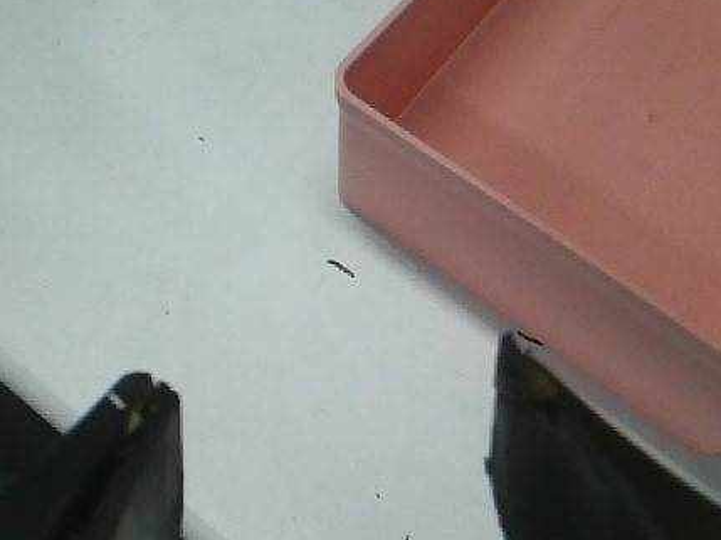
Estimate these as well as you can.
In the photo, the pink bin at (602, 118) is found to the right of the gripper.
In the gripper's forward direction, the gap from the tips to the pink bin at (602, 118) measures 348 mm.
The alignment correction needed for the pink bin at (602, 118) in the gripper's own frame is 152 mm to the right and 47 mm down.
